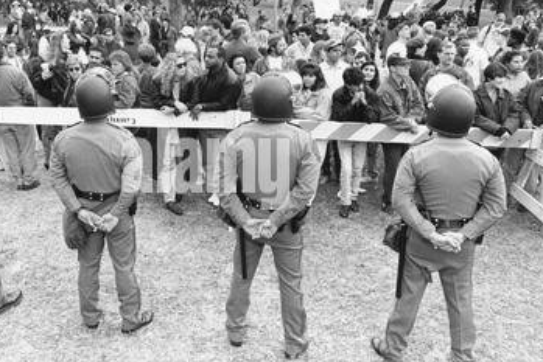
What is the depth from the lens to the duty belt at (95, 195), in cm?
426.6
